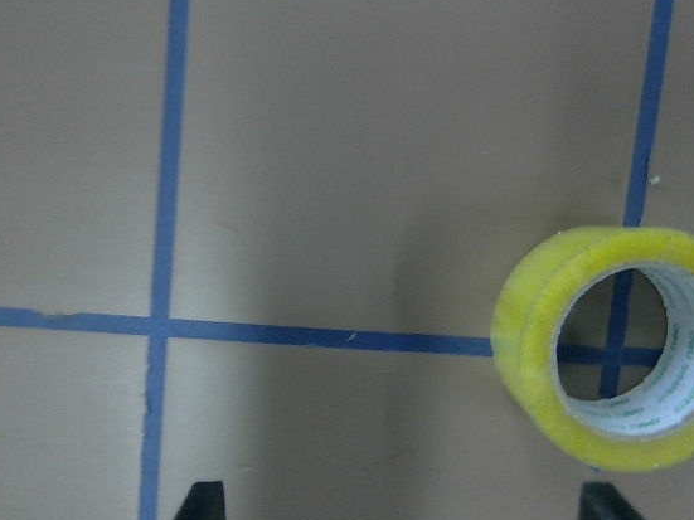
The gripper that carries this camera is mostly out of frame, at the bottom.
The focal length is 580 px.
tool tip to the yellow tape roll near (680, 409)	187 mm.
